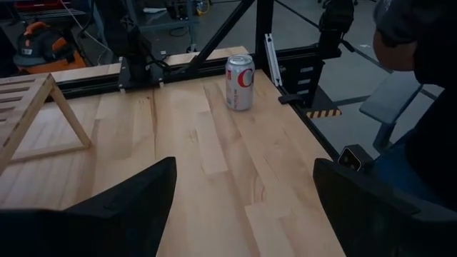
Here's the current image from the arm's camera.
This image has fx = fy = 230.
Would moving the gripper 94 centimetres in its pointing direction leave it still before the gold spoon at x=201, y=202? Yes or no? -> No gold spoon in this image.
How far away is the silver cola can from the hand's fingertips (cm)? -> 41.8 centimetres.
